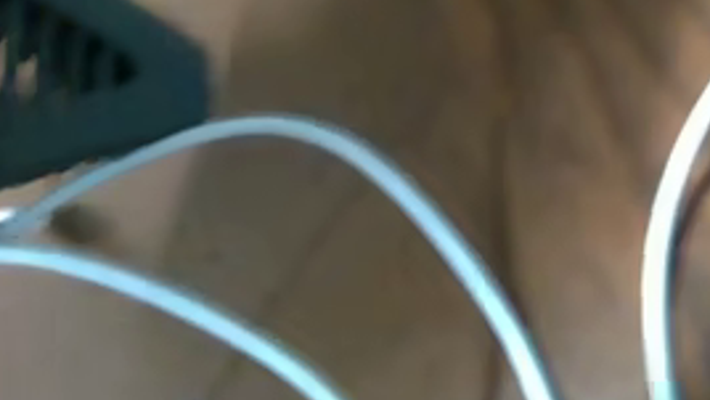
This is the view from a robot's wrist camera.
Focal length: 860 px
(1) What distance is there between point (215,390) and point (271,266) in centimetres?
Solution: 2.9 centimeters
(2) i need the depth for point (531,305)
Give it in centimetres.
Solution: 16.3 centimeters
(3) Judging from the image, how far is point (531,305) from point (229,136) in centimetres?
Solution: 9.4 centimeters
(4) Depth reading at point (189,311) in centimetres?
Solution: 20.5 centimeters
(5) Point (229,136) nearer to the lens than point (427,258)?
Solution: No
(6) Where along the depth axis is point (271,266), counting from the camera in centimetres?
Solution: 19.9 centimeters
